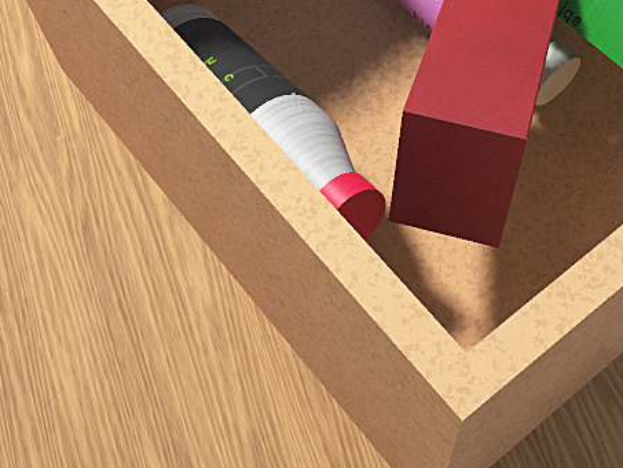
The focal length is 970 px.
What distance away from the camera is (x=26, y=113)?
51.5 centimetres

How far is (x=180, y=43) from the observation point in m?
0.320

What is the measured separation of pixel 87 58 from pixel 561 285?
0.791 feet

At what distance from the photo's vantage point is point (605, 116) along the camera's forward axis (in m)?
0.490

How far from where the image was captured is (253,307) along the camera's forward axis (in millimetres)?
462

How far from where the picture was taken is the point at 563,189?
47.4 centimetres

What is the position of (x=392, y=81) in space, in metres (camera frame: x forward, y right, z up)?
(0.506, 0.042, 0.079)

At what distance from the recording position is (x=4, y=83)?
0.524 m

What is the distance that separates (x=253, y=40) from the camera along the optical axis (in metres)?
0.522

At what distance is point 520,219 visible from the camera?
46.9 cm

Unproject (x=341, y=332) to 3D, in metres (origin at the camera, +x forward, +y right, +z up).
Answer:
(0.328, 0.010, -0.033)

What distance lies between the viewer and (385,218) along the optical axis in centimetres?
47.4

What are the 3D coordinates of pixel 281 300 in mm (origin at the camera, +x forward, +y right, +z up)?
(393, -12, -27)
